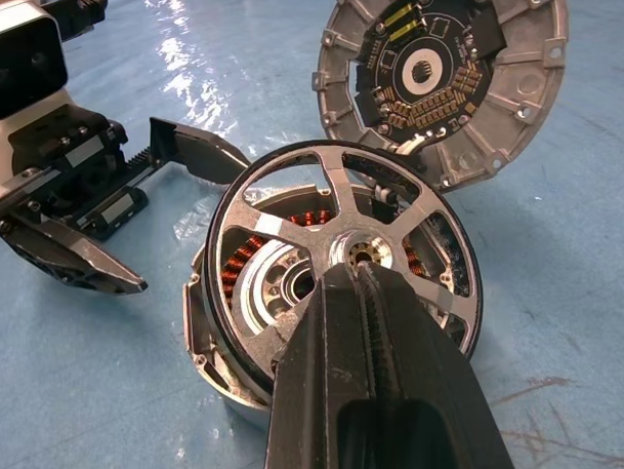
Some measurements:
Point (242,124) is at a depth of 28 cm.
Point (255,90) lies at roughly 32 cm from the camera.
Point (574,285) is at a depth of 16 cm.
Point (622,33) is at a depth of 28 cm.
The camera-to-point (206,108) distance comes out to 31 cm.
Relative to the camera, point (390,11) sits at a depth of 15 cm.
